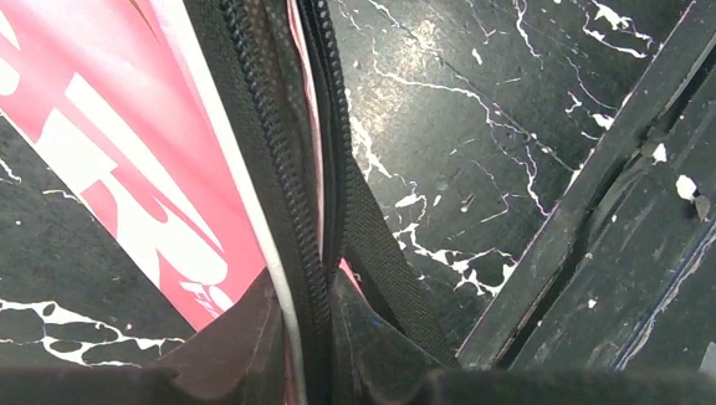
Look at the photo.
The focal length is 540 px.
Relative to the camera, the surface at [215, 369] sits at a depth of 7.5 centimeters.
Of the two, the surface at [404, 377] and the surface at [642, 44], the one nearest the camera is the surface at [404, 377].
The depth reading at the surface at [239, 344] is 8.6 centimeters.
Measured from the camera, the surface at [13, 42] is 22.4 centimeters away.
